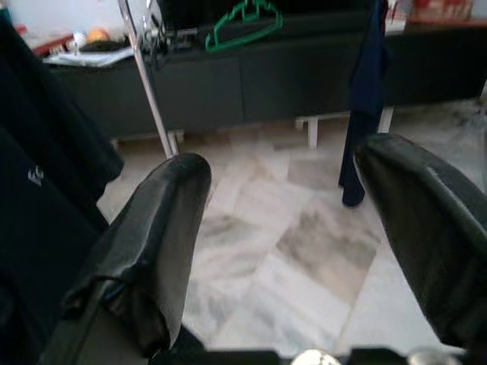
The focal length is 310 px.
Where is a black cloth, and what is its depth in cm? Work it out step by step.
Position in the image: (369, 71)
Edge pixels: (350, 101), (383, 105)
Span in the image = √((383 - 350)² + (105 - 101)²) = 33 px
Real span ≈ 8.2 cm
Depth = focal length × real span / span in the image = 310 × 8.2 / 33 = 77.0 cm
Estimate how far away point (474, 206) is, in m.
0.06
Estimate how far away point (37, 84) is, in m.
0.27
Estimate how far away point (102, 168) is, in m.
0.33
